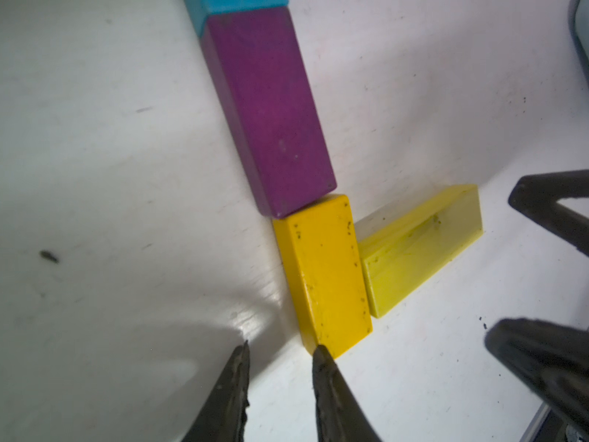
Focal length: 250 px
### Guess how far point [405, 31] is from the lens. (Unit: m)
0.116

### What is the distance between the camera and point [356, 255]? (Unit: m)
0.102

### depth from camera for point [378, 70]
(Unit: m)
0.110

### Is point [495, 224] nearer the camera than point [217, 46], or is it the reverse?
point [217, 46]

